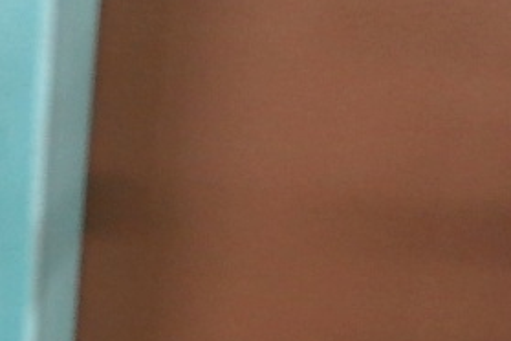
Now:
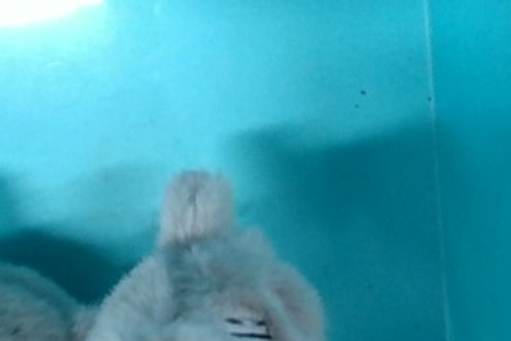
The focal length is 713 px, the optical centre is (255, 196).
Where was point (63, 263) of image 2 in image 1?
out of view
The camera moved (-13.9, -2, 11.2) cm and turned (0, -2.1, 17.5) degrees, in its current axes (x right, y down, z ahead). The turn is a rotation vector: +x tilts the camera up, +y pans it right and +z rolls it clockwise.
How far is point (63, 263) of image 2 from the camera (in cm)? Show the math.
Match in image 1: out of view, so can't triangulate
Depth ≈ 23.5 cm
